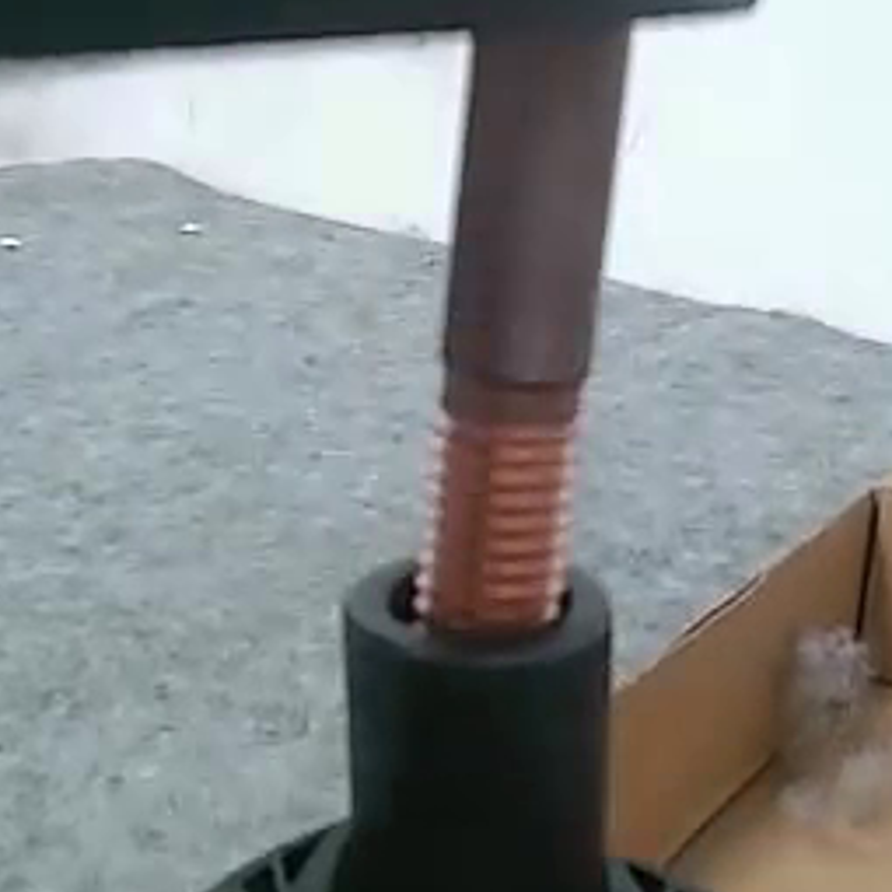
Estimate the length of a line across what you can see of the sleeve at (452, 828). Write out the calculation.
Physical size ≈ 1.8 cm
Opposite edges: (348, 824), (603, 836)
Size in pixels = √((603 - 348)² + (836 - 824)²) = 255 px
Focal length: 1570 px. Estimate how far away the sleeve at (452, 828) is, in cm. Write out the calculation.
Distance from the camera = focal length × physical size / size in pixels = 1570 × 1.8 / 255 = 11.1 cm
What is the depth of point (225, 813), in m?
0.271
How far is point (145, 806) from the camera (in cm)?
27.3
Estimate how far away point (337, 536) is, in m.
0.368
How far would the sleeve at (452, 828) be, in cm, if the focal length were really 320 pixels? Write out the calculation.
Distance from the camera = focal length × physical size / size in pixels = 320 × 1.8 / 255 = 2.3 cm
